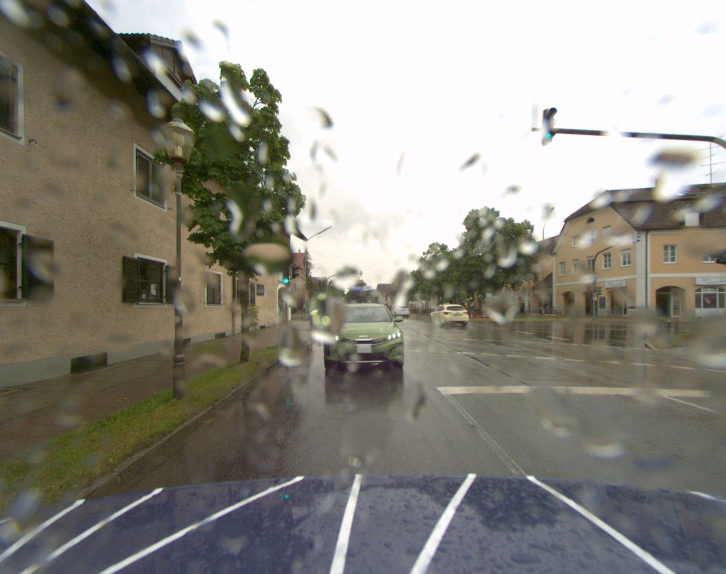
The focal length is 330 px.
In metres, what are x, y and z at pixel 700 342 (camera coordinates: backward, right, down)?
(-13.78, 13.90, 2.30)

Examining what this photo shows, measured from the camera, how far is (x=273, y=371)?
8047 mm

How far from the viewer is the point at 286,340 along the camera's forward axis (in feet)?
45.4

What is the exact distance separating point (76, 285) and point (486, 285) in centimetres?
3879

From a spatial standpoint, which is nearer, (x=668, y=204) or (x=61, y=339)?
(x=61, y=339)

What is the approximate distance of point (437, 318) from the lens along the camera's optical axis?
2295cm

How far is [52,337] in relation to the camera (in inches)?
253

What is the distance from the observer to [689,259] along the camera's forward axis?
29770 millimetres

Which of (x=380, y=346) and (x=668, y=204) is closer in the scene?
(x=380, y=346)

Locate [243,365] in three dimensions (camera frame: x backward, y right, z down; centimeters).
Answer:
(-748, -273, 180)

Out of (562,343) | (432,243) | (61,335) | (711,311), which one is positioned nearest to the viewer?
(61,335)

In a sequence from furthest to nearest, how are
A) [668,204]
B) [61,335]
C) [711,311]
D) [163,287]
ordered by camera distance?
[668,204] → [711,311] → [163,287] → [61,335]

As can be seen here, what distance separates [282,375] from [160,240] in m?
5.82

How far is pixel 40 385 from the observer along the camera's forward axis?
241 inches

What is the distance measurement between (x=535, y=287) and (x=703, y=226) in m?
19.3

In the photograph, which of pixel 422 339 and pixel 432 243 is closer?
pixel 422 339

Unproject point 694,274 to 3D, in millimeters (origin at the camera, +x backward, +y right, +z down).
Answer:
(-29598, 28987, -978)

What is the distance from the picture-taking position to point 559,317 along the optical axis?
1358 inches

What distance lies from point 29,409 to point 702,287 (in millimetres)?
42627

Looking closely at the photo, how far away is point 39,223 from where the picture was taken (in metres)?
6.33

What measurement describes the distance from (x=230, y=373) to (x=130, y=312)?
3.51 meters

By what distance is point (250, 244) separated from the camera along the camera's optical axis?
22.3ft

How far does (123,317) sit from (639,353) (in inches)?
624
